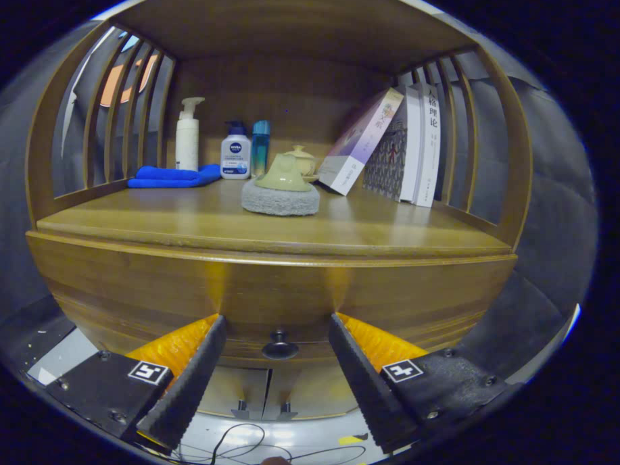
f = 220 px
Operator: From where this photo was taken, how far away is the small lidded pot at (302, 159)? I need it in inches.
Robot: 14.3 in.
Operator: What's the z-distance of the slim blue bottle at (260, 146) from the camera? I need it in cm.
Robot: 38.6 cm.
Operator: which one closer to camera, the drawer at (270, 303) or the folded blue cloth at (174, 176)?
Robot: The drawer.
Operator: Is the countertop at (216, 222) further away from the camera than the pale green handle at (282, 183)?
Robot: No.
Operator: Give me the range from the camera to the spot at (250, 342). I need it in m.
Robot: 0.140 m.
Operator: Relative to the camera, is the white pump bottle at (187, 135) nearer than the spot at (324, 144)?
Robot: Yes.
